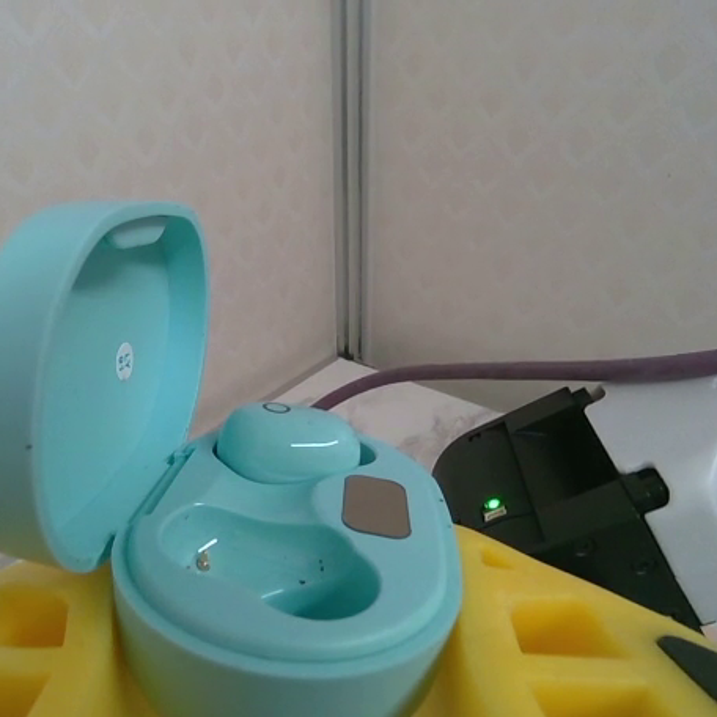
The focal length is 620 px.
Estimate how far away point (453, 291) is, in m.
0.795
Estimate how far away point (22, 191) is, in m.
0.495
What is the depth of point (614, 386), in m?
0.194
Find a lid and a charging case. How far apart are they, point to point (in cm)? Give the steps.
Lid: pixel (82, 360), depth ≈ 7.6 cm
Charging case: pixel (57, 425), depth ≈ 7.0 cm
Difference in the image plane ≈ 0.8 cm
Depth difference = 7.6 − 7.0 = 0.6 cm
Total distance = √(difference in the image plane² + depth difference²) = √(0.8² + 0.6²) = 1.0 cm
